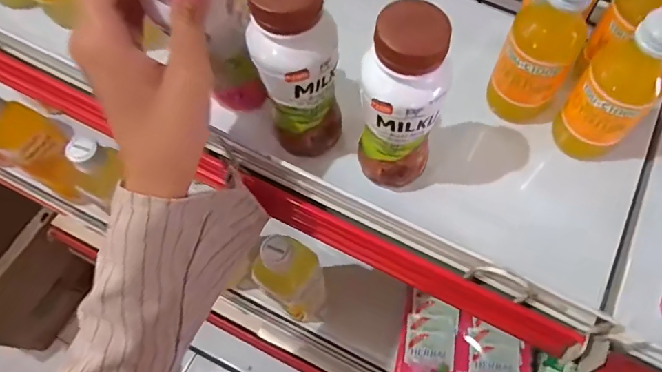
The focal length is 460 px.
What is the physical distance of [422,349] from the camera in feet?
1.790

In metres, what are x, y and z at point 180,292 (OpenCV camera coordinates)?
(-0.099, 0.072, 0.318)

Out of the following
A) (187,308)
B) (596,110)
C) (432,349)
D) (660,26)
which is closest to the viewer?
(660,26)

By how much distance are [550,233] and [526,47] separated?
0.139m

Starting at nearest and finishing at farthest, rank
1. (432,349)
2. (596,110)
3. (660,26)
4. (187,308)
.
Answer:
(660,26), (596,110), (187,308), (432,349)

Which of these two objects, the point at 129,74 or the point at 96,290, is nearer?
the point at 129,74

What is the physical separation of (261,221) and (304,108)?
100mm

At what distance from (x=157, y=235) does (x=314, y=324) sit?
0.370m

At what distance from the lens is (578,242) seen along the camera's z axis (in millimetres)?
332

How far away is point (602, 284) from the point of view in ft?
1.030

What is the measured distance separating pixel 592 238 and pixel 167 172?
302 mm

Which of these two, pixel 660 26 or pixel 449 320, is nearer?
pixel 660 26

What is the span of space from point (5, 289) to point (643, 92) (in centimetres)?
123.4

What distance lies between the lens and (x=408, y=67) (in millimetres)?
245

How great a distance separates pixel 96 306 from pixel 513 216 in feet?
0.957

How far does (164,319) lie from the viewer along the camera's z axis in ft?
1.021

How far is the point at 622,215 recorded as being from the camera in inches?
13.19

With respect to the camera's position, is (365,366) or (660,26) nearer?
(660,26)

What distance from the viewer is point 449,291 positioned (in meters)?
0.362

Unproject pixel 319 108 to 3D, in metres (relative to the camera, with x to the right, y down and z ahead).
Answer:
(-0.006, -0.052, 0.315)

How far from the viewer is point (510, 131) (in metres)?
0.365

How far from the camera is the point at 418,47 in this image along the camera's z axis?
24.1cm

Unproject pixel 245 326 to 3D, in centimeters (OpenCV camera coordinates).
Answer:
(-10.4, 17.6, 58.0)
